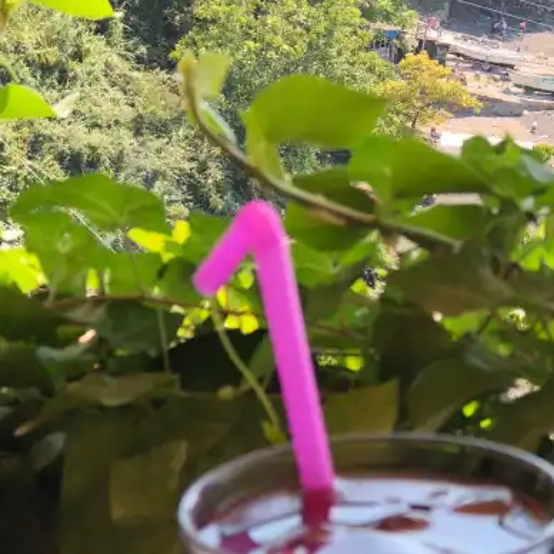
### Say which is more distant from the camera: the pink drinking straw near column 283, row 336 or the surface at column 144, row 480.
The surface at column 144, row 480

### what depth is the surface at column 294, row 539 at
Give it in centimetres. No need to be exact. Spell it out.
Thirty centimetres

### Let me know the depth of the surface at column 420, row 474. Give it in centimetres. No need to be exact. Spell it out.
Thirty-three centimetres

### Tell me how far into the scene the surface at column 520, row 426 sits, measured from the camera. Give it in centimetres. No need to be exact. Spell it out.
Thirty-six centimetres

### I'm wondering how far the pink drinking straw near column 283, row 336 is from the surface at column 294, row 539. Give it in centimetres. No need to be exact. Spell it out.
Four centimetres

